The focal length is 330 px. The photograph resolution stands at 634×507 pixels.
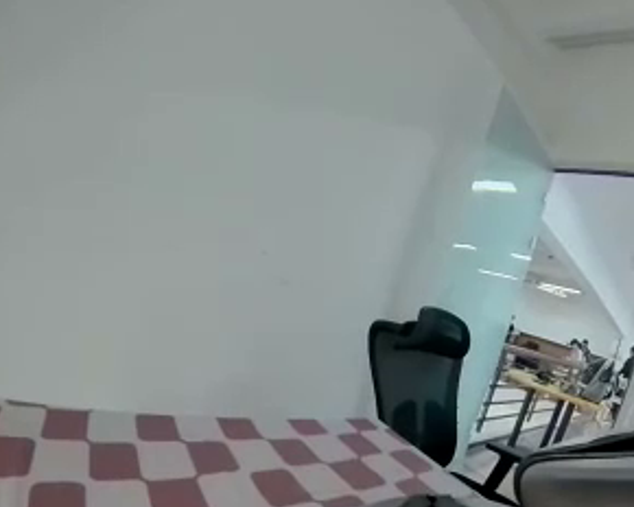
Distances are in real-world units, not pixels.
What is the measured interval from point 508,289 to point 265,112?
5.621 feet

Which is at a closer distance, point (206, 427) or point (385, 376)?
point (206, 427)

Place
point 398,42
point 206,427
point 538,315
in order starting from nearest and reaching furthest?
point 206,427
point 398,42
point 538,315

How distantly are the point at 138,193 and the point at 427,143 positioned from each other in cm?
114.7

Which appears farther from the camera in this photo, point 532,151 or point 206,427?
point 532,151

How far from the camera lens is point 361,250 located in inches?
54.10

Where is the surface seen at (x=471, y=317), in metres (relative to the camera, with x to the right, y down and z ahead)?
(0.884, 0.358, 1.748)

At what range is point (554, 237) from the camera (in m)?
2.204

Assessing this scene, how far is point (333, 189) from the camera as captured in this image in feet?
4.216

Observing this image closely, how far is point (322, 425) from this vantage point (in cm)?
63.8

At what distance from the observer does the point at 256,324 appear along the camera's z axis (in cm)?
119.2

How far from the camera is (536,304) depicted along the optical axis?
2.617 m

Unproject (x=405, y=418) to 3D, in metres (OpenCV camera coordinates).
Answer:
(0.285, 0.573, 1.023)

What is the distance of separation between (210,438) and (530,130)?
2266mm

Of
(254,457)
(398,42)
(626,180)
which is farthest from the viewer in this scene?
(626,180)

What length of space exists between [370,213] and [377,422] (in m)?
0.882

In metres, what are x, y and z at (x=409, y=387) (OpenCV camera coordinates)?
(0.313, 0.474, 1.068)

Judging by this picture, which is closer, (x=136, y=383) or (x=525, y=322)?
(x=136, y=383)

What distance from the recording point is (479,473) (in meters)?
2.012

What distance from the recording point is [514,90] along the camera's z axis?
6.115ft

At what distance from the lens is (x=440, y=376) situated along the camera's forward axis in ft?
3.805

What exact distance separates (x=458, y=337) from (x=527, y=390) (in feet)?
6.147

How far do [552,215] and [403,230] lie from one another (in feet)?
5.178
